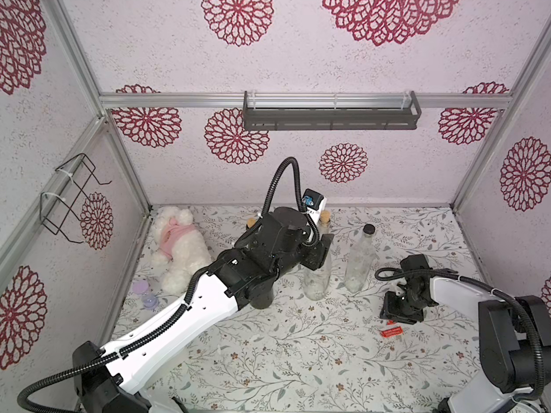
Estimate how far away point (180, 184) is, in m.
1.205
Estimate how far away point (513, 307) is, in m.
0.523
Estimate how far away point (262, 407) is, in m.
0.801
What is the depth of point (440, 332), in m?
0.923
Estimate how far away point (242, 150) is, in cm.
110.2
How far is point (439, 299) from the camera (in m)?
0.672
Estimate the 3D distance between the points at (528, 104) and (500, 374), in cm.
81.3
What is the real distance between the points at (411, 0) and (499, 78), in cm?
35.5
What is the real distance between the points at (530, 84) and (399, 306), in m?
0.708
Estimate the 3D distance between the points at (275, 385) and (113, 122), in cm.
90.0
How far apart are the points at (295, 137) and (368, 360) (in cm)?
70.6
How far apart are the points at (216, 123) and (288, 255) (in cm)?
63.6
